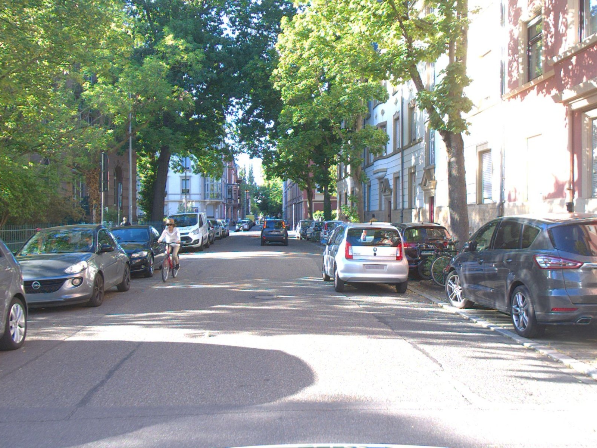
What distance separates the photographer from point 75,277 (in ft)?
35.0

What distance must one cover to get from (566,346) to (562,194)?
837cm

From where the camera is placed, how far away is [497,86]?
62.3ft

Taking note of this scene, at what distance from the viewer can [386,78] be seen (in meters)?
14.6

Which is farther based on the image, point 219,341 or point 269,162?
point 269,162

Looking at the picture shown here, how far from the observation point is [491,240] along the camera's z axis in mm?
9628

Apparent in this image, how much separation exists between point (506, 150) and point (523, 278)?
10.9 meters

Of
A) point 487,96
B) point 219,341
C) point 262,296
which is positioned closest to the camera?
point 219,341

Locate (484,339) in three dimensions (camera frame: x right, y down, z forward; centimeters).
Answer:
(254, 149, 815)

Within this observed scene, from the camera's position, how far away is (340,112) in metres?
25.9

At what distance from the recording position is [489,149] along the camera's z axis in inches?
793

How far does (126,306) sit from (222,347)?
4.40 meters

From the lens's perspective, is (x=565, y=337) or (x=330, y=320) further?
(x=330, y=320)

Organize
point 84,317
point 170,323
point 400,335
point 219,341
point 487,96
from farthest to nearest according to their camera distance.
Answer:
point 487,96, point 84,317, point 170,323, point 400,335, point 219,341

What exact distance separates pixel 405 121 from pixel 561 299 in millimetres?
24615

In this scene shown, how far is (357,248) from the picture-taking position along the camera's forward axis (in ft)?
43.1

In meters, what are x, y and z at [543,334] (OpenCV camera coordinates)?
(3.33, 1.43, 8.11)

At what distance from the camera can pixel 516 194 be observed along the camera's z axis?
695 inches

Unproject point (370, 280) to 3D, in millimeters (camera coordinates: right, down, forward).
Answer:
(1554, 1173, 13023)

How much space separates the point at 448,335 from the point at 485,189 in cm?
1321

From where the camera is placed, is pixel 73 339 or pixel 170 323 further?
pixel 170 323

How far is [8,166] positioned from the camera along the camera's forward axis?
17398 millimetres

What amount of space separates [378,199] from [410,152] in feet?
27.7
